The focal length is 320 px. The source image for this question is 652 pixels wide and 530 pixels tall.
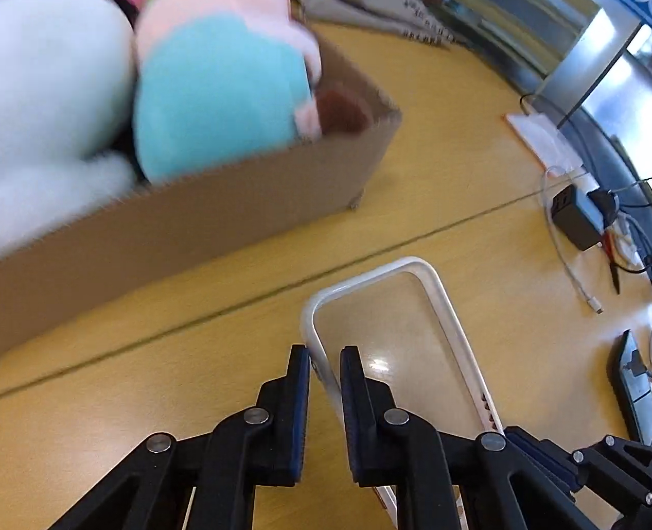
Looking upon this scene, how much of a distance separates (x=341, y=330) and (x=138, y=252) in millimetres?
114

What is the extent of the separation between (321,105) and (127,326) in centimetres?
14.5

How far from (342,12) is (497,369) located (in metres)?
0.532

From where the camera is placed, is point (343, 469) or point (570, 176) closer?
point (343, 469)

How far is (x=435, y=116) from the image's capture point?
12.51 inches

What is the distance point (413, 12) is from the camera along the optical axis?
459 millimetres

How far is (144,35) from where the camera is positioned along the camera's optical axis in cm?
11.5

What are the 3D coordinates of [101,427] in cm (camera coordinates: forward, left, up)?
(11.5, 11.4, -8.2)

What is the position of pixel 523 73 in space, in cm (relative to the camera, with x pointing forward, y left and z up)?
(48.4, -42.1, 41.0)

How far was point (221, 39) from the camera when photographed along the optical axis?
0.350ft

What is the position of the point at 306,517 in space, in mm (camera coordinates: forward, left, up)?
(122, 9, -127)

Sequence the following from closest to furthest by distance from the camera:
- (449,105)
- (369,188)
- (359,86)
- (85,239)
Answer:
(85,239) < (359,86) < (369,188) < (449,105)

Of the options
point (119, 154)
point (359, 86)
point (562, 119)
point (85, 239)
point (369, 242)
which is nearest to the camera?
point (85, 239)

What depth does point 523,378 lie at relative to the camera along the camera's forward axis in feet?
0.624

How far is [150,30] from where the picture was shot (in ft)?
0.370

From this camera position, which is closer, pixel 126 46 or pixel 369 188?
pixel 126 46

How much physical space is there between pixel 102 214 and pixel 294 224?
11.6cm

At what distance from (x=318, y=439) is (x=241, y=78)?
17.1cm

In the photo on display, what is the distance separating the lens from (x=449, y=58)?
45.8 cm

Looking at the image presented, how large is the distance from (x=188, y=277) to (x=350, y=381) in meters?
0.113

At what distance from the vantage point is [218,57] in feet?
0.349

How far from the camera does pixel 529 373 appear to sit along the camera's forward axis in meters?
0.194

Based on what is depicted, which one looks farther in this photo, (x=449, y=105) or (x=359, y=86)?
(x=449, y=105)
